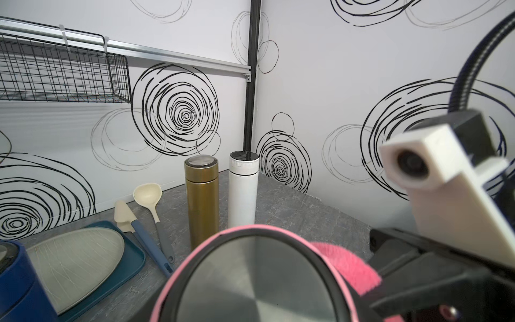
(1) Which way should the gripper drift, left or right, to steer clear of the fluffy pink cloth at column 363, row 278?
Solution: Left.
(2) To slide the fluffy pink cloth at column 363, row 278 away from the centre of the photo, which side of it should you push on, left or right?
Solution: Left.
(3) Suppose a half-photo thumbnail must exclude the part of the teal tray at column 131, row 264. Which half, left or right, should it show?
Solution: Right.
